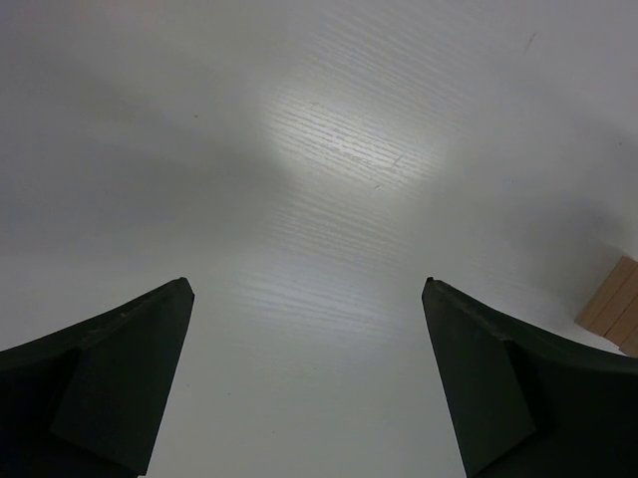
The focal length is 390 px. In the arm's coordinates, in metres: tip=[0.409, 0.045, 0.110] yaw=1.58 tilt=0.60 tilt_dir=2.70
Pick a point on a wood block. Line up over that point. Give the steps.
Wood block: at (603, 294)
Where the gripper would land: (263, 218)
Gap right in the picture: about 0.304 m
Gap up in the picture: about -0.099 m
Picture right, in the arm's axes = (cos(yaw), sin(yaw)) = (cos(1.58), sin(1.58)) = (-0.009, 1.000)
Picture up, in the arm's axes = (-sin(yaw), cos(yaw)) = (-1.000, -0.009)
Move = gap right * picture right + gap up * picture up = 0.304 * (-0.009, 1.000) + (-0.099) * (-1.000, -0.009) = (0.096, 0.305) m
Goal = tip + move = (0.409, 0.045) + (0.096, 0.305) = (0.505, 0.350) m
Distance to move = sqrt(0.096^2 + 0.305^2) = 0.320 m
Lined up before the move (within 0.02 m)? 0.320 >= 0.02, so no
